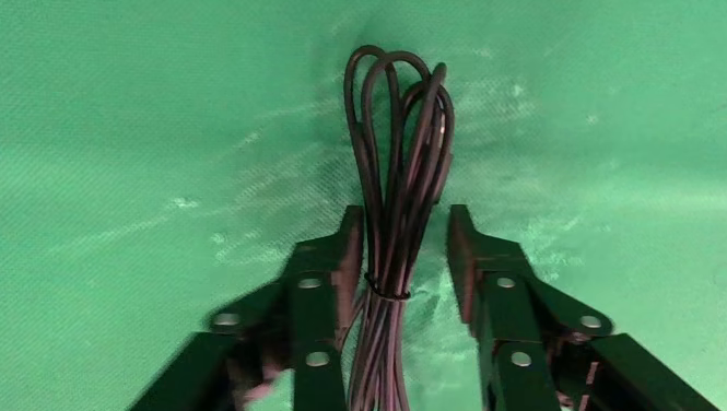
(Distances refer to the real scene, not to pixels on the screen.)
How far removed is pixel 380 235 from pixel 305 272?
40 mm

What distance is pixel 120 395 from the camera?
0.543 ft

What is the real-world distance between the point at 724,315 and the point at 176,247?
207 mm

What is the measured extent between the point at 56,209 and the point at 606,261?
18.2 cm

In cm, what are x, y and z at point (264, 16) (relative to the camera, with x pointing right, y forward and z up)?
(-2.7, 13.4, 5.2)

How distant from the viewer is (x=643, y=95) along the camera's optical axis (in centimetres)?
15.1

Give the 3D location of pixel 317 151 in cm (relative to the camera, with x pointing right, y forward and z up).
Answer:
(-1.4, 14.9, 1.7)

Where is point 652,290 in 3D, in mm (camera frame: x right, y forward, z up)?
(109, 175, -32)

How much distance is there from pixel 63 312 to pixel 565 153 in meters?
0.171

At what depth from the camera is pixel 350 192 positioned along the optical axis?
156mm

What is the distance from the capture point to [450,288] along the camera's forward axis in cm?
17.1

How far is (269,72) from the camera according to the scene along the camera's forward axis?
0.139 metres

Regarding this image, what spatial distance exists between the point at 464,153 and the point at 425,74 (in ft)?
0.094

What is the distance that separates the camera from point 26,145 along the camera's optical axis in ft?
0.451

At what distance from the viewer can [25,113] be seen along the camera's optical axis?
135 mm

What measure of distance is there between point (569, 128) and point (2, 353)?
19.8 centimetres

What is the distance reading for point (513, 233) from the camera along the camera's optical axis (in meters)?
0.165

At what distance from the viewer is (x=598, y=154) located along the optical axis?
15.7 centimetres
